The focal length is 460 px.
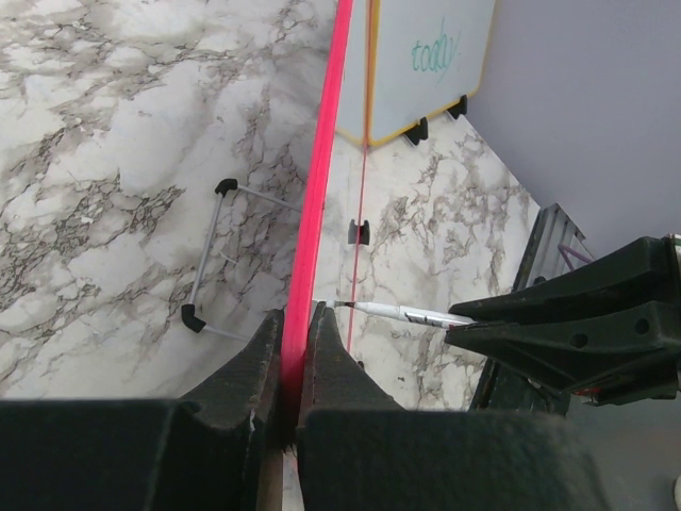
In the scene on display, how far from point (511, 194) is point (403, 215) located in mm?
304

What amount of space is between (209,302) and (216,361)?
0.05m

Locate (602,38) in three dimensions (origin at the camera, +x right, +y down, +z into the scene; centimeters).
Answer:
(39.2, -32.4, 70.2)

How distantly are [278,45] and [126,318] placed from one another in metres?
0.41

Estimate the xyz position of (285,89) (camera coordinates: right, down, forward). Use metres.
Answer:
(-0.067, -0.200, 0.555)

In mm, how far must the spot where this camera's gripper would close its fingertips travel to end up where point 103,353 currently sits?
235

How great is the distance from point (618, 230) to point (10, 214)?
0.91 m

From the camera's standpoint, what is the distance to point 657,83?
700 millimetres

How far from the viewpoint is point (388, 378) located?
18.51 inches

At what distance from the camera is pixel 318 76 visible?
1.985ft

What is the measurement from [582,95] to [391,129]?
37.2 cm

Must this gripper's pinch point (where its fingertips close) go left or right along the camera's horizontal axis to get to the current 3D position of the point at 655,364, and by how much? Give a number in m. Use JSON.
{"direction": "right", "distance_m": 0.170}

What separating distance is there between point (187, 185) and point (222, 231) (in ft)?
0.17

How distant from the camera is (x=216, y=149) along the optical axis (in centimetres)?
45.4

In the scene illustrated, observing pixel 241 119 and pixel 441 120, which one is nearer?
pixel 241 119

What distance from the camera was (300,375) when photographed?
9.2 cm

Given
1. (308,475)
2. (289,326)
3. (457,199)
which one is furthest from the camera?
(457,199)

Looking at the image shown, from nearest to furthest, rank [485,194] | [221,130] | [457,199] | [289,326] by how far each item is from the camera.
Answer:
[289,326]
[221,130]
[457,199]
[485,194]

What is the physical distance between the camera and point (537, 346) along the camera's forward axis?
0.900 feet

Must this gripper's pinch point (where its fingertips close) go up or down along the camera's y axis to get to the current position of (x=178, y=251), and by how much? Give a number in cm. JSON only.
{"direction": "up", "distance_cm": 2.4}

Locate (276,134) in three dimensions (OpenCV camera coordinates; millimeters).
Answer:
(-72, -135, 512)

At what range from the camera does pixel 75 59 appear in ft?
1.30

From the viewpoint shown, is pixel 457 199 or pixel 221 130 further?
pixel 457 199

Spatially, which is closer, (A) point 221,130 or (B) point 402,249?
(A) point 221,130

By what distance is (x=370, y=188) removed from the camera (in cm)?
57.8

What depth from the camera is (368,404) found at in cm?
7.6

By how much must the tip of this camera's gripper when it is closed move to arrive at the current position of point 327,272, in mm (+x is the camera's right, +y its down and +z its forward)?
(0, -3, 324)
